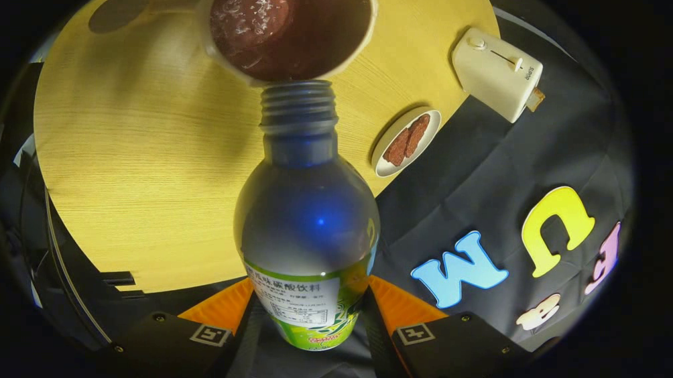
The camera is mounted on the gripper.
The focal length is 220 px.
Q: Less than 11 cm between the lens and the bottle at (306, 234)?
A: yes
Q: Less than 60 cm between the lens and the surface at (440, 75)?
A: yes
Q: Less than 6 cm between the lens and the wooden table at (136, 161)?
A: no
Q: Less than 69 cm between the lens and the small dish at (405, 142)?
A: yes
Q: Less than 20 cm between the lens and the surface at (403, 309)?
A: yes
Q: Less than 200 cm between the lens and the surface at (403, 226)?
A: yes
